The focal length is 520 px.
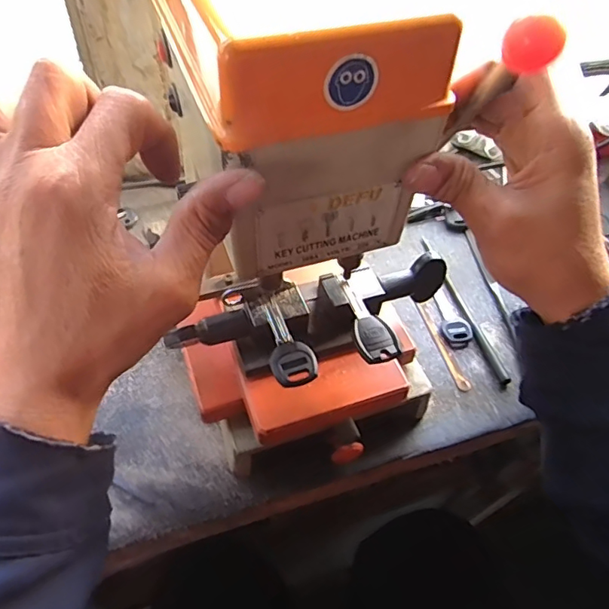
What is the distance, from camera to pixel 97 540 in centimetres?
23.3

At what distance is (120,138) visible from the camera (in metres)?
0.21

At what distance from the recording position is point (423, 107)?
238mm

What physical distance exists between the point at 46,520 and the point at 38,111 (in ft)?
0.53

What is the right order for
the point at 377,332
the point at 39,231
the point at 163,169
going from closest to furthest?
1. the point at 39,231
2. the point at 163,169
3. the point at 377,332

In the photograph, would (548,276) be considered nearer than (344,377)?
Yes

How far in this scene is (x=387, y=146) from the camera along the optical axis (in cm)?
25.3

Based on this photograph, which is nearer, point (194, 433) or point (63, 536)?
point (63, 536)

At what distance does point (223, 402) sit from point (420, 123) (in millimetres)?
214

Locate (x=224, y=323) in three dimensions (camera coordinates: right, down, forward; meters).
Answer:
(-0.051, 0.012, 0.336)

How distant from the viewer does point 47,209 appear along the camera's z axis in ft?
0.65

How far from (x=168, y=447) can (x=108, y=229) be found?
0.23 metres

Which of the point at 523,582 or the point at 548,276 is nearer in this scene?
the point at 548,276

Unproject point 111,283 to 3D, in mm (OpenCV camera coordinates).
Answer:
(-76, -8, 205)

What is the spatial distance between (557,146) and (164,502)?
1.072 feet

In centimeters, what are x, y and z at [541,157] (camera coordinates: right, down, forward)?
(11.2, -6.9, 24.7)

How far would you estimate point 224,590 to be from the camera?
577 millimetres

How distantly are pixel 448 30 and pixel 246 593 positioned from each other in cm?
59.0

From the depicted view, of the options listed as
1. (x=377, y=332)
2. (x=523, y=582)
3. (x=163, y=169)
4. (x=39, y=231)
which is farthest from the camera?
(x=523, y=582)

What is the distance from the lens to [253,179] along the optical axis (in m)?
0.21

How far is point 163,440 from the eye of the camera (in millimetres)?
396

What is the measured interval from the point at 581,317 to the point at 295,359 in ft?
0.51

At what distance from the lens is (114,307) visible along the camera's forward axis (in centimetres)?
20.7
